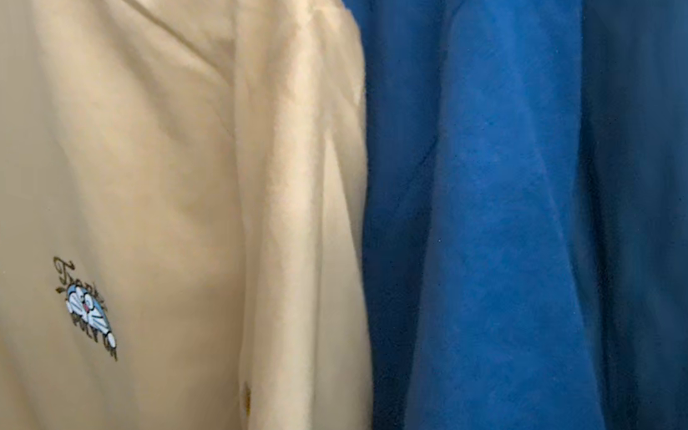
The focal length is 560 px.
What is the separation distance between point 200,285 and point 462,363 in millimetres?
136

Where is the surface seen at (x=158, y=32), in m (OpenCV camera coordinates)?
(-0.063, -0.059, 0.199)

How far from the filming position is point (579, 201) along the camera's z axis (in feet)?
0.535

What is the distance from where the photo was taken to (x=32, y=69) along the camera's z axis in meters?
0.230

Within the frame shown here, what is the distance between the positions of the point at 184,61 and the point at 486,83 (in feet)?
0.371

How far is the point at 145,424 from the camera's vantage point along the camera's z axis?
0.992 ft

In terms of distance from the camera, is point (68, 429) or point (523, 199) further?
point (68, 429)

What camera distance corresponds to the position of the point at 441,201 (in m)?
0.149

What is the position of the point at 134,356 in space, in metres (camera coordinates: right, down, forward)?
(-0.097, 0.062, 0.280)

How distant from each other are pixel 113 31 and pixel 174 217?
7.0 centimetres

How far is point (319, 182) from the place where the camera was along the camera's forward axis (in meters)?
0.183

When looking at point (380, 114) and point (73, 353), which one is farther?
point (73, 353)

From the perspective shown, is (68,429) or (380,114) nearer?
(380,114)

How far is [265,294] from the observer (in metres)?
0.191

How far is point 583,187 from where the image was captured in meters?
0.163

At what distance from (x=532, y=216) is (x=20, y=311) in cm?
27.4

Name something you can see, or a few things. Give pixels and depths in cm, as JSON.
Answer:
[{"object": "mustard shirt", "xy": [56, 101], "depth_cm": 22.7}, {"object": "navy shirt", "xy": [473, 120], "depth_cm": 14.1}]

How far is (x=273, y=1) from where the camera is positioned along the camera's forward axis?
0.176 m
